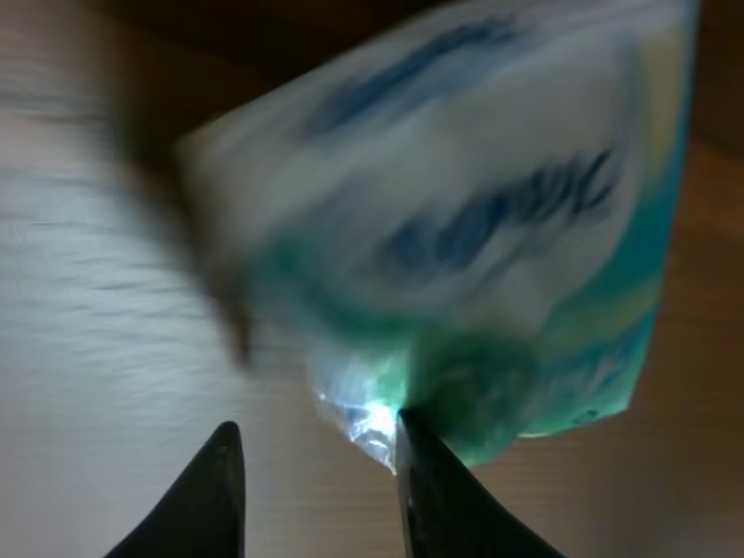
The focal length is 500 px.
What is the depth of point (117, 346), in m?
0.101
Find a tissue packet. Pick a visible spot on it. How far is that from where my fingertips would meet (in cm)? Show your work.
Where the fingertips would meet: at (305, 461), depth ≈ 9.5 cm
Tissue packet: at (437, 188), depth ≈ 8.2 cm
Forward = object depth − fingertip depth = 8.2 − 9.5 = -1.3 cm
Right of the fingertips ≈ 2.2 cm
Down from the fingertips ≈ -4.9 cm
Total distance = √(forward² + right² + down²) = √((-1.3)² + 2.2² + (-4.9)²) = 5.5 cm
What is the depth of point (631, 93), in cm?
8.1
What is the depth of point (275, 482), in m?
0.132
